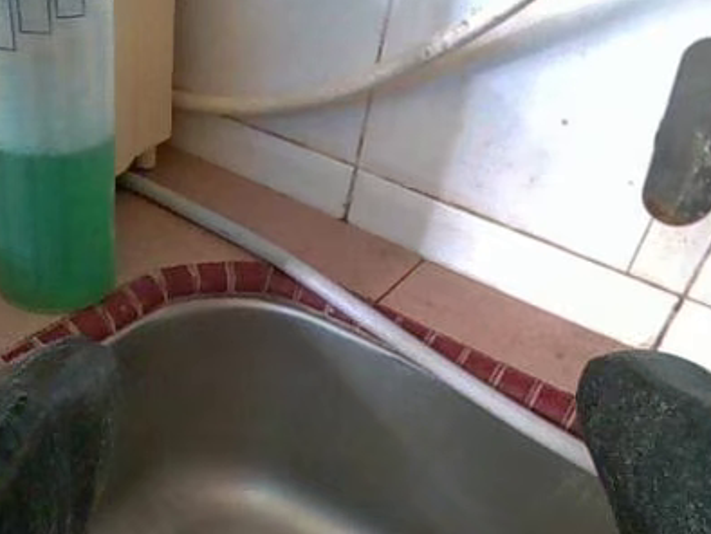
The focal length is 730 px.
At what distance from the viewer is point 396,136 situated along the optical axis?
423 millimetres

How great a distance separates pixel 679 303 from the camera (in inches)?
15.16

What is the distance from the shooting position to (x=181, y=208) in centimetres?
42.4

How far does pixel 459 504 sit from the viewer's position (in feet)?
1.250

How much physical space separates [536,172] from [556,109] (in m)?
0.034

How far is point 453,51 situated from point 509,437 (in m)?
0.198

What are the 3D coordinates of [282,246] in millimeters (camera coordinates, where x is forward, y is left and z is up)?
(425, 43, 12)

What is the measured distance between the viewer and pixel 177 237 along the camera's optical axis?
1.349 feet

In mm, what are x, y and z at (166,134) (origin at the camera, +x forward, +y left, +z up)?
(454, 120, 84)

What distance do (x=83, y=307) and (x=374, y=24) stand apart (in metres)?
0.216

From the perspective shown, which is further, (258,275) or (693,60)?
(258,275)

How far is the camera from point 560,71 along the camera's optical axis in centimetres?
36.7

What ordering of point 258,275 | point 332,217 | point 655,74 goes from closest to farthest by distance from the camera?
point 655,74 < point 258,275 < point 332,217

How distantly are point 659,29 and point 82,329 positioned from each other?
29.6cm

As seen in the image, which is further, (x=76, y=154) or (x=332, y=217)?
(x=332, y=217)

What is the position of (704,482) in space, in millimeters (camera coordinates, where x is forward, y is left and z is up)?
(76, -36, -22)

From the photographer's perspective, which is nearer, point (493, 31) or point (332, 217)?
point (493, 31)

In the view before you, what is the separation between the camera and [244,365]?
0.402 meters

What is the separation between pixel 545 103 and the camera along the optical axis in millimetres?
377

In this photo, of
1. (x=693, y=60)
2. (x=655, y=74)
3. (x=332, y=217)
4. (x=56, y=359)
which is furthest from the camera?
(x=332, y=217)

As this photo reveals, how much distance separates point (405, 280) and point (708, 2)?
0.192 m

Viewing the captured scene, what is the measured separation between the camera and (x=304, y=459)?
16.72 inches
